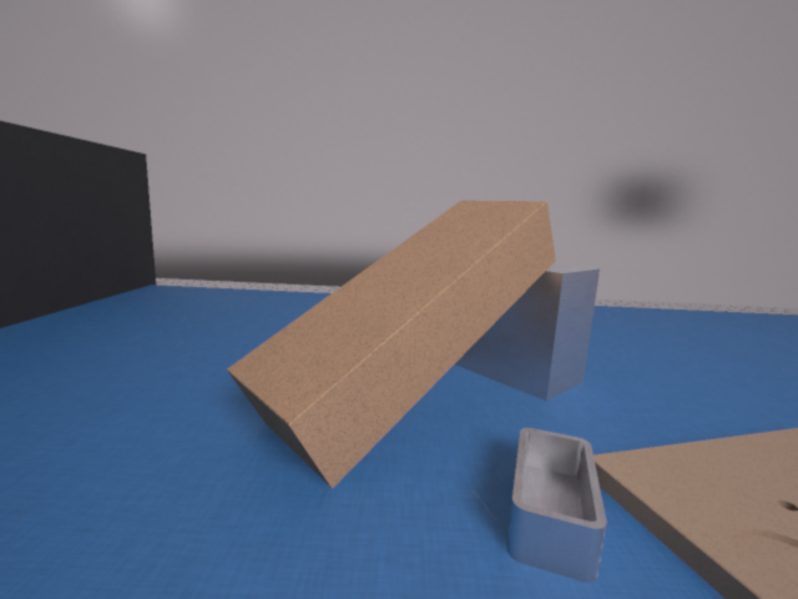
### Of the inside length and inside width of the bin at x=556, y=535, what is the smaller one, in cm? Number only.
2.8

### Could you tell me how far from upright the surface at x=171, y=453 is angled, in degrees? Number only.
90

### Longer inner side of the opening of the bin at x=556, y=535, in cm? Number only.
6.1

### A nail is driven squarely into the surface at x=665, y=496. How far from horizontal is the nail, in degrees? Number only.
90

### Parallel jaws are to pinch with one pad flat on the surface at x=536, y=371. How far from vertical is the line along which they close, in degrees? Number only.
90

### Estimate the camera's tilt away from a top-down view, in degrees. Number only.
78

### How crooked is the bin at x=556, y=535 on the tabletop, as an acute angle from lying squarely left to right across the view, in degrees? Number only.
71

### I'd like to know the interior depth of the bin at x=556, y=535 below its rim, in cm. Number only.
2.0

